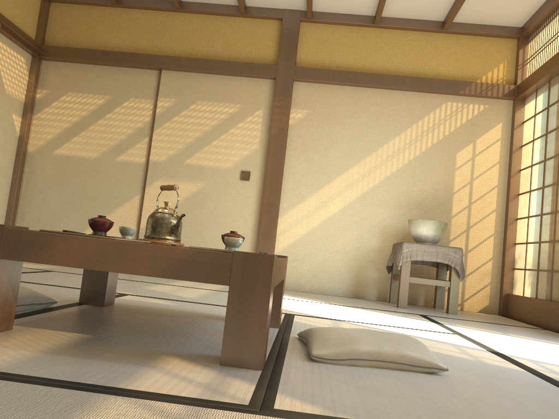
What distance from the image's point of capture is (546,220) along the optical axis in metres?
4.27

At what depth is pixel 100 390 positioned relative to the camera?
111cm

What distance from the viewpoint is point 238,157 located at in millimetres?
5186

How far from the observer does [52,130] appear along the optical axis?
536 cm

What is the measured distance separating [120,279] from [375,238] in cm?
253

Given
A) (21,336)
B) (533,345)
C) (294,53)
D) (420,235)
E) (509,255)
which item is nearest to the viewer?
(21,336)

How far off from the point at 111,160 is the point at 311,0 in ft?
8.84

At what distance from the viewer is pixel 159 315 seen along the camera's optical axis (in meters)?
2.33

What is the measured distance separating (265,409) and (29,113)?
5222mm

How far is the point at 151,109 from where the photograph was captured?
5318 mm

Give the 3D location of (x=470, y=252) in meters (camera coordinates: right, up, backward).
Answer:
(1.95, -0.44, -4.94)

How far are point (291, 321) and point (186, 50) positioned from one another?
12.3ft

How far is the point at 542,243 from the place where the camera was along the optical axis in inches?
169

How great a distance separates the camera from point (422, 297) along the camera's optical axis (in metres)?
4.93

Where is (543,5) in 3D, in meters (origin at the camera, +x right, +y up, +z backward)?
(2.50, 1.94, -4.59)

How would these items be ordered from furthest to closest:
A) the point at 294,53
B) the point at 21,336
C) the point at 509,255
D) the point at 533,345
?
1. the point at 294,53
2. the point at 509,255
3. the point at 533,345
4. the point at 21,336

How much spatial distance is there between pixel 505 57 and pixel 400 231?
2.16 metres

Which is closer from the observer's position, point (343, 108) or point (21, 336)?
point (21, 336)

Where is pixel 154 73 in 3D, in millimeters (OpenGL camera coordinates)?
(-1387, 1508, -5360)

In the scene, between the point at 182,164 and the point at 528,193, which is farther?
the point at 182,164

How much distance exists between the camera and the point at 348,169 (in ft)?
16.7

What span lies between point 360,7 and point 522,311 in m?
3.40

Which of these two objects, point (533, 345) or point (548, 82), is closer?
point (533, 345)
